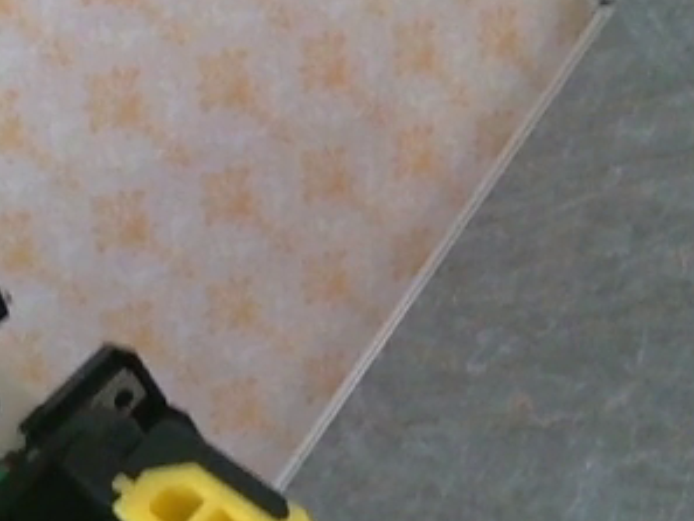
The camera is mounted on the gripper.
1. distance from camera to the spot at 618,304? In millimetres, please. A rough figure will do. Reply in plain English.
The range from the camera to the spot at 618,304 is 615 millimeters.
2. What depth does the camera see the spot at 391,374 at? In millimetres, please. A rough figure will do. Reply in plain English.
The camera depth at the spot at 391,374 is 736 millimeters.
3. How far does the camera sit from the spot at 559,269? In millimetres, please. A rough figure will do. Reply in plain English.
The spot at 559,269 sits 676 millimeters from the camera.
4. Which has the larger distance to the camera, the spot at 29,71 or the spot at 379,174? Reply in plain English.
For the spot at 29,71 versus the spot at 379,174, the deeper object is the spot at 379,174.
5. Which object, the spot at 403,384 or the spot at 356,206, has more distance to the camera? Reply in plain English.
Seen from the camera, of the spot at 403,384 and the spot at 356,206 the further one is the spot at 356,206.
